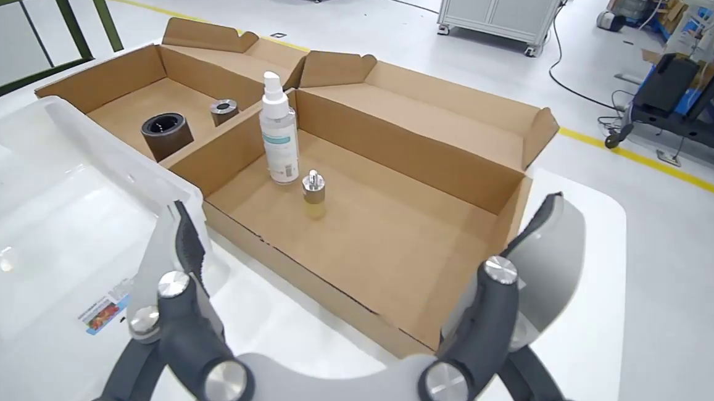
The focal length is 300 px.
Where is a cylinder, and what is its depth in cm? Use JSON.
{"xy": [166, 132], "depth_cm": 34.2}
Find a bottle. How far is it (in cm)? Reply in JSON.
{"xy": [278, 118], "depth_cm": 31.4}
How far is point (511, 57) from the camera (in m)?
2.435
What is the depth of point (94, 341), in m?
0.250
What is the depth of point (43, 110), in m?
0.344
